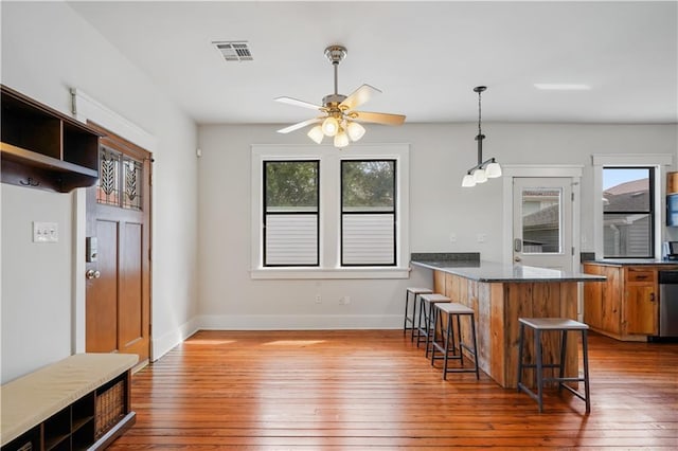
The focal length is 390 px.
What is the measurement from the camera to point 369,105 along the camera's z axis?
4.41 meters

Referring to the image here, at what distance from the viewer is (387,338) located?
459 centimetres

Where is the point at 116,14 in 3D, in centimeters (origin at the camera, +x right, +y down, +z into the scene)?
(-152, -144, 263)

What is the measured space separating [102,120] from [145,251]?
1.30 metres

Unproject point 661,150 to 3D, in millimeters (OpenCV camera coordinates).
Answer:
(4279, -991, 5117)

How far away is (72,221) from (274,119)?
2.85 metres

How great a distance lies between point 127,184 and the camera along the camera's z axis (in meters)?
3.39

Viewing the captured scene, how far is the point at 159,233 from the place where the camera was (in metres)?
3.94

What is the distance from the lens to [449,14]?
2.65 meters

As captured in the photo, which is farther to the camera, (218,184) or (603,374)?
(218,184)

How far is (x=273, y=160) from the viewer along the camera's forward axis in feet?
17.0

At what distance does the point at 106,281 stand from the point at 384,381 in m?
2.36

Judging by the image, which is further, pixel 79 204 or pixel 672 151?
pixel 672 151

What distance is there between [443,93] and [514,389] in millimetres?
2907

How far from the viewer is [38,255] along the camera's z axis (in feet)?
7.45

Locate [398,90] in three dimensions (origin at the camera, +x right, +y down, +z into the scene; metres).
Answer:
(0.62, -1.40, 4.00)

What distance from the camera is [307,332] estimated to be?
486 cm

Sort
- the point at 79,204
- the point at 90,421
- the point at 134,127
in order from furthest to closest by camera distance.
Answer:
the point at 134,127 > the point at 79,204 > the point at 90,421

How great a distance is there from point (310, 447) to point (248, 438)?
395 millimetres

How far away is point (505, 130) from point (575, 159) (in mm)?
998

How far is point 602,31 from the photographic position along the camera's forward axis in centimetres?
287

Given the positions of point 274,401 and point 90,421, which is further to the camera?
point 274,401

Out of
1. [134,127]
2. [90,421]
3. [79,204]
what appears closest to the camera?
[90,421]
